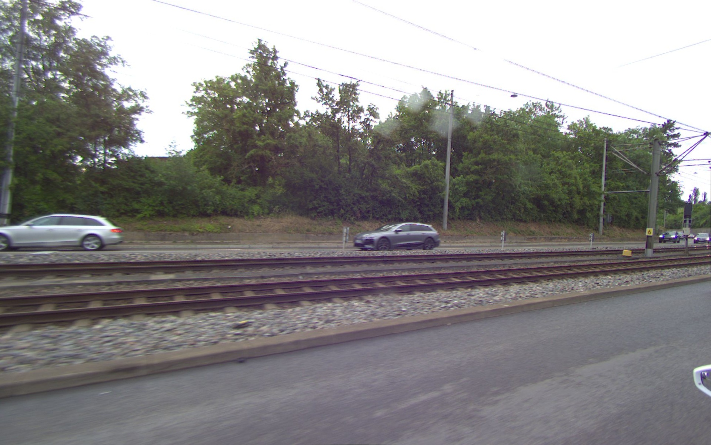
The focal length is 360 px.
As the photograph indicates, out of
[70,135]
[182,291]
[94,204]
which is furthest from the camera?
[94,204]

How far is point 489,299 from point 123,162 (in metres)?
21.8

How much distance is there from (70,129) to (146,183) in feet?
13.4

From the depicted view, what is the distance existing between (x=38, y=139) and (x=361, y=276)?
20.9m

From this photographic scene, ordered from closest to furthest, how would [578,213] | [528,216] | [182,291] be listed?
[182,291], [528,216], [578,213]

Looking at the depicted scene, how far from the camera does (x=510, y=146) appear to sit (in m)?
33.1

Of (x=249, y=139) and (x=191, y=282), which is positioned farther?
(x=249, y=139)

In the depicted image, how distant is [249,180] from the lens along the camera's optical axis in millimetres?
24956

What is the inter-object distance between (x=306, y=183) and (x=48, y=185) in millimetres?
14276

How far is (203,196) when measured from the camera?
73.3ft

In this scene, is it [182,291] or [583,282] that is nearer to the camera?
[182,291]

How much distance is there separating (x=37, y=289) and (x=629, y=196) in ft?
208

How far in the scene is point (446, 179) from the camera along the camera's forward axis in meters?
31.3

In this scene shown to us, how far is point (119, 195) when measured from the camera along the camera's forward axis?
793 inches

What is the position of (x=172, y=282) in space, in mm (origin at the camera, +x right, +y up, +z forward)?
(-4035, -1183, 7900)

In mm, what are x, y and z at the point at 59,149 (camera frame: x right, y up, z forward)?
(-14693, 3567, 17951)

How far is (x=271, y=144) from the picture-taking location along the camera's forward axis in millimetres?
23709

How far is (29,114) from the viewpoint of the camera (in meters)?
17.9

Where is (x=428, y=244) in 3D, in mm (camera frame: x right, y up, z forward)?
(3747, -1009, 19382)

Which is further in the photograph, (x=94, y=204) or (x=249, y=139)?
(x=249, y=139)

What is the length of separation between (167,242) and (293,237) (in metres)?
7.42

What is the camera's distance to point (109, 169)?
807 inches

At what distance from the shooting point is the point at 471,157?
33.3 metres
